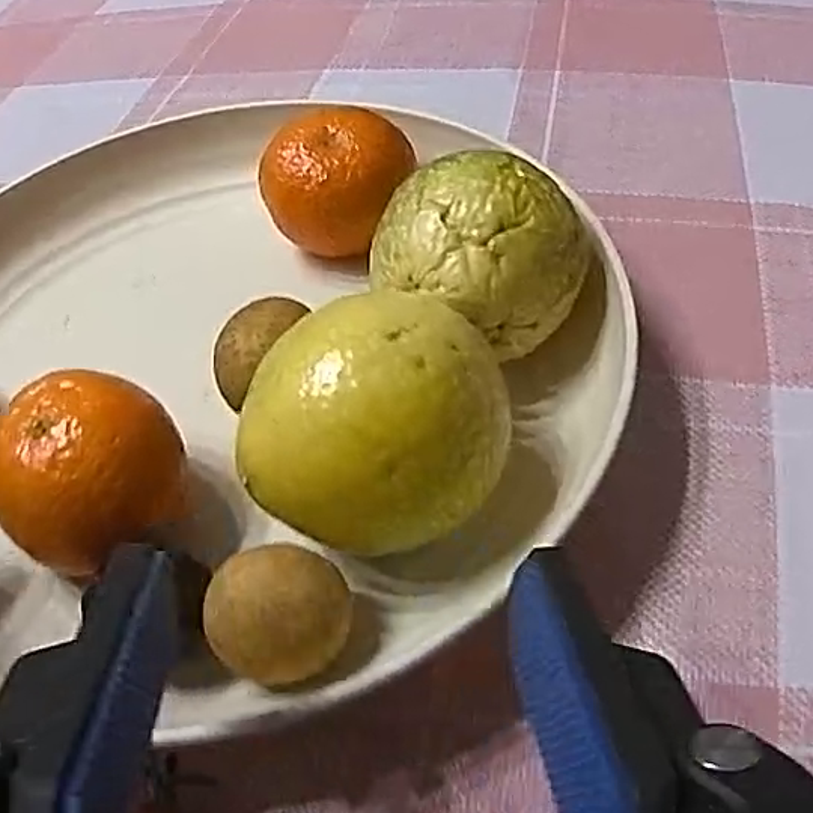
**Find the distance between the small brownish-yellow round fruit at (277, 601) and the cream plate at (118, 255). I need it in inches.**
The distance is about 6 in.

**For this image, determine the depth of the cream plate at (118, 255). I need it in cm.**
Close to 27 cm.

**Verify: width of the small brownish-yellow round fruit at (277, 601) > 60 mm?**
No

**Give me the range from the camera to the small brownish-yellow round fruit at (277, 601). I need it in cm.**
Somewhere near 15 cm.

